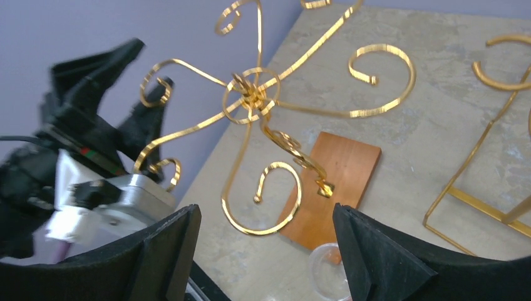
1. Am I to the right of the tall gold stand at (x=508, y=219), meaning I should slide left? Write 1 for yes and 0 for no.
0
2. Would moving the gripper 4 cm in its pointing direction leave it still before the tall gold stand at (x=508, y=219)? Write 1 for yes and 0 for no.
1
